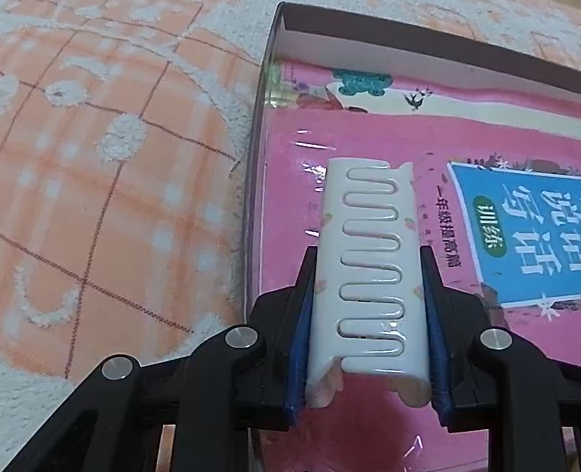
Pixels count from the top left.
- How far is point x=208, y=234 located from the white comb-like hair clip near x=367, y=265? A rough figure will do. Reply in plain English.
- The distance from point x=208, y=234 to the white comb-like hair clip near x=367, y=265 is 8 centimeters.
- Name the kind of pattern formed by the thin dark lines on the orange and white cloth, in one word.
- Grid
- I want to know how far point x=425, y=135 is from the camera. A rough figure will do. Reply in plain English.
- The z-distance from the camera to point x=425, y=135 is 22 centimeters.
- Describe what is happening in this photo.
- A black gripper is holding a white, ribbed object with a row of slots over a shallow box or tray. The inside of the box is mostly pink with a blue panel and colourful printed designs. It rests on an orange and white patterned cloth.
